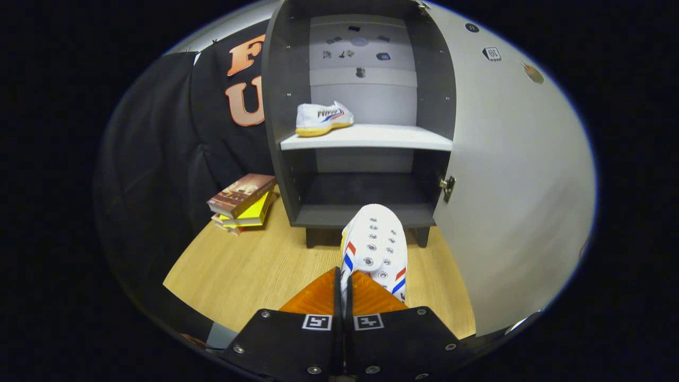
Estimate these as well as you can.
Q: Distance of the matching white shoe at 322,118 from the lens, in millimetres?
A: 303 millimeters
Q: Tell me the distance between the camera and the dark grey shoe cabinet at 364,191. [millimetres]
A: 475 millimeters
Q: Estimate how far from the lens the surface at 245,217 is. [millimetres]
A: 467 millimeters
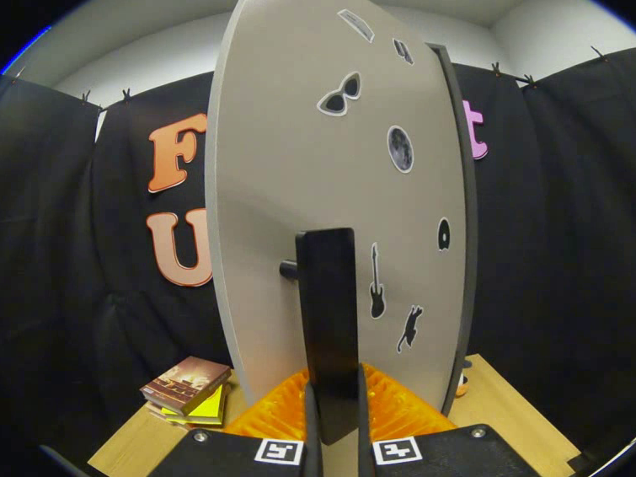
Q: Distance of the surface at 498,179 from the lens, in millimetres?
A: 752 millimeters
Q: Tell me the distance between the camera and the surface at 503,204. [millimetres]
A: 757 millimeters
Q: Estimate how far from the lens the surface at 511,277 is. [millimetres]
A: 768 millimeters
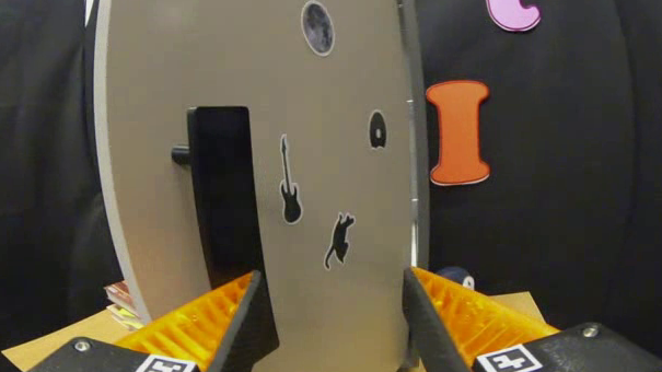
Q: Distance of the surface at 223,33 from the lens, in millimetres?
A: 152 millimeters
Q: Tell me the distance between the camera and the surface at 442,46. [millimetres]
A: 775 millimeters
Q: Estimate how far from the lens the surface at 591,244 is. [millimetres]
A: 782 millimeters
